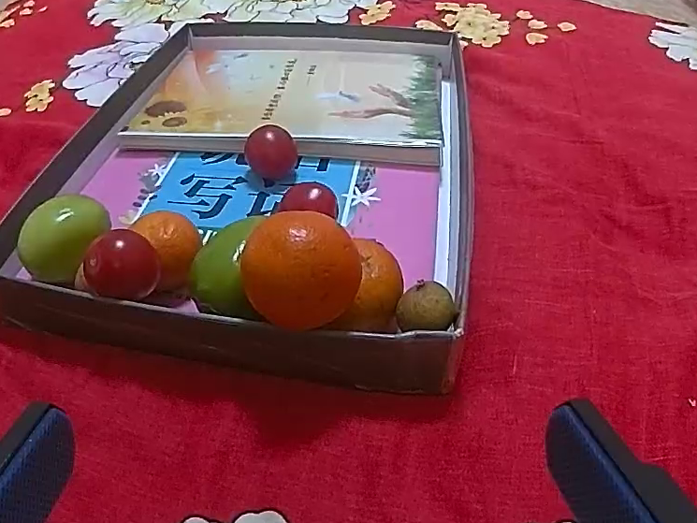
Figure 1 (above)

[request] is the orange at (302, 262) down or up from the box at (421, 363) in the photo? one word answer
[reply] up
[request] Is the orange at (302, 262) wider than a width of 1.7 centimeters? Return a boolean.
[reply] True
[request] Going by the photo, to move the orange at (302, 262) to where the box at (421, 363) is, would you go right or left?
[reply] right
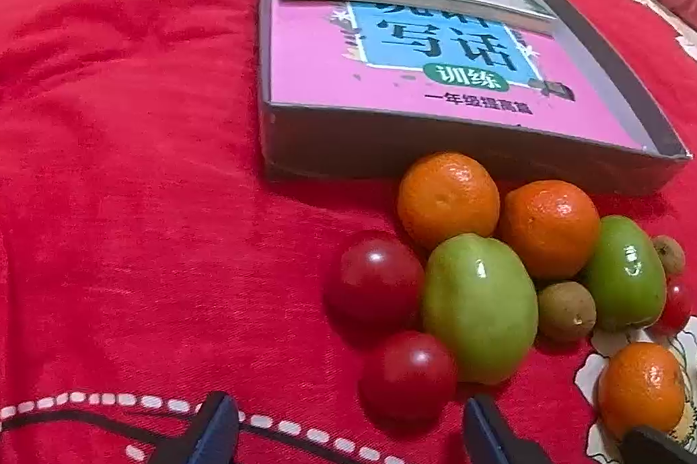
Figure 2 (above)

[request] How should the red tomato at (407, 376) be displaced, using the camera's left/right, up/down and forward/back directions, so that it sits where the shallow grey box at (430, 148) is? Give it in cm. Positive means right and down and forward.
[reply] [1.3, -7.9, 2.8]
